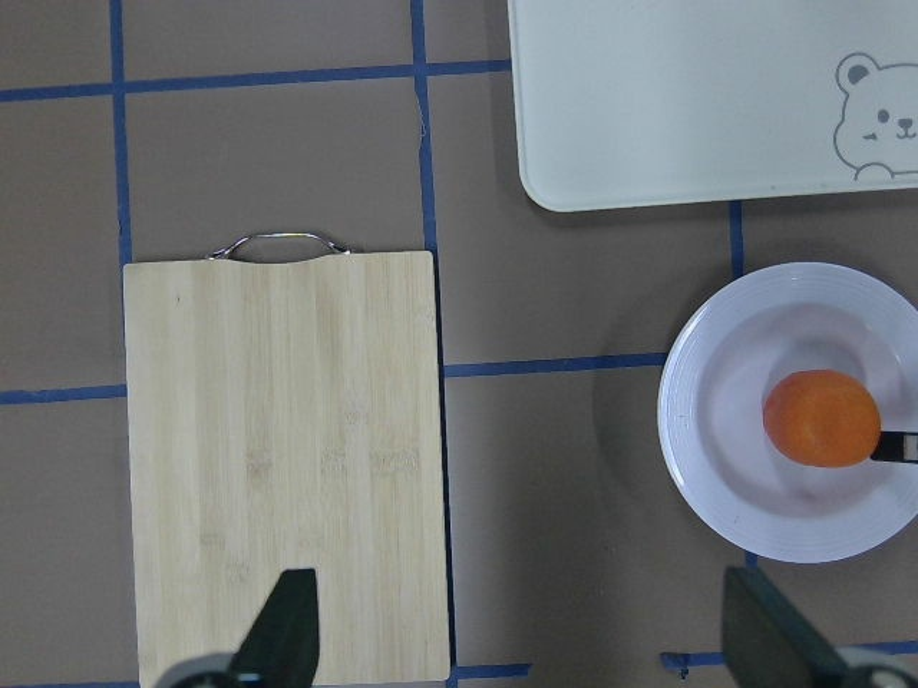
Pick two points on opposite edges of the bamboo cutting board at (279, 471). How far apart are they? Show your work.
Real size ≈ 24.3 cm
Opposite edges: (130, 477), (440, 465)
Apparent size = √((440 - 130)² + (477 - 465)²) = 310 px
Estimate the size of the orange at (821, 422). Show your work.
Real size ≈ 6.8 cm
Opposite edges: (821, 370), (821, 466)
Apparent size = 466 - 370 = 96 px
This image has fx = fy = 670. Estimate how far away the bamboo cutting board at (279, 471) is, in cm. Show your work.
Depth = focal length · real size / apparent size = 670 · 24.3 / 310 = 52.5 cm
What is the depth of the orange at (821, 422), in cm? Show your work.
Depth = focal length · real size / apparent size = 670 · 6.8 / 96 = 47.5 cm
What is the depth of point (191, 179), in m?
0.527
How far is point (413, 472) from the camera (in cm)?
51.9
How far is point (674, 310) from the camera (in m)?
0.525
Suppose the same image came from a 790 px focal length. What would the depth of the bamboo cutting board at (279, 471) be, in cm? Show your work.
Depth = focal length · real size / apparent size = 790 · 24.3 / 310 = 61.9 cm
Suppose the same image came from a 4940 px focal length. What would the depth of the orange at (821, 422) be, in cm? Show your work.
Depth = focal length · real size / apparent size = 4940 · 6.8 / 96 = 349.9 cm
